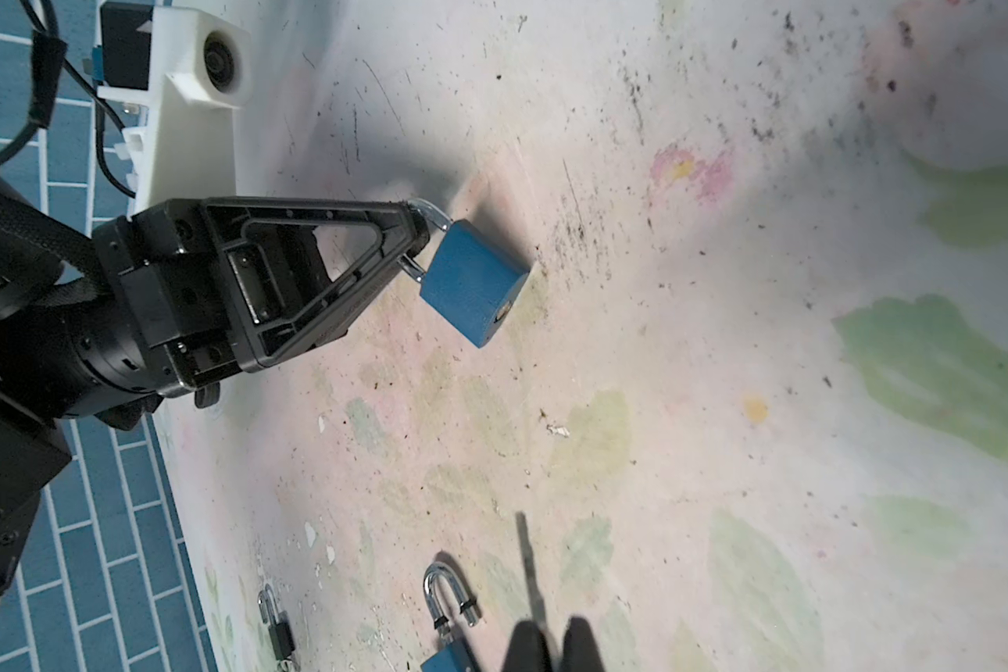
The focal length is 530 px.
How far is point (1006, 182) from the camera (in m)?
0.114
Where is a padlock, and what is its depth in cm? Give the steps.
Location: (473, 281)
Edges: (425, 301), (479, 231)
Size in pixels = √((479 − 425)² + (301 − 231)²) = 88 px
Real size ≈ 3.6 cm
Distance from the camera = focal length × real size / size in pixels = 530 × 3.6 / 88 = 21.7 cm
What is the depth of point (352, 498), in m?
0.356
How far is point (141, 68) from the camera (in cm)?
19.6
